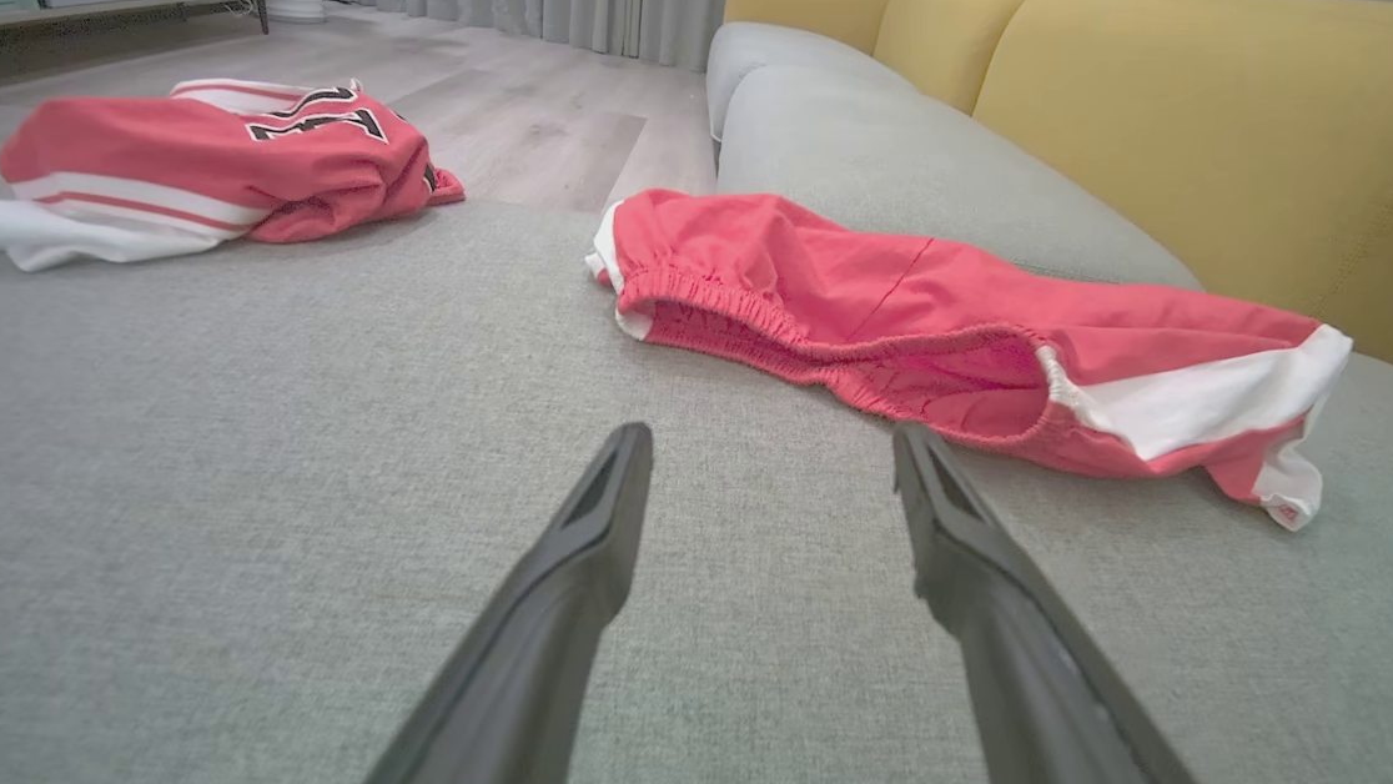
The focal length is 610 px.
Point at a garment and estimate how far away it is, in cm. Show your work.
Pixel: (1094, 378)
Edges: (594, 240), (1311, 426)
Size in pixels = √((1311 - 594)² + (426 - 240)²) = 741 px
Real size ≈ 32.9 cm
Distance from the camera = focal length × real size / size in pixels = 610 × 32.9 / 741 = 27.1 cm
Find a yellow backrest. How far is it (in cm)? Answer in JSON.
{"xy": [1321, 135], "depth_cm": 66.2}
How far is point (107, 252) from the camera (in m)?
0.26
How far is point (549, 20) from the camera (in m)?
3.24
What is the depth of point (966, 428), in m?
0.24
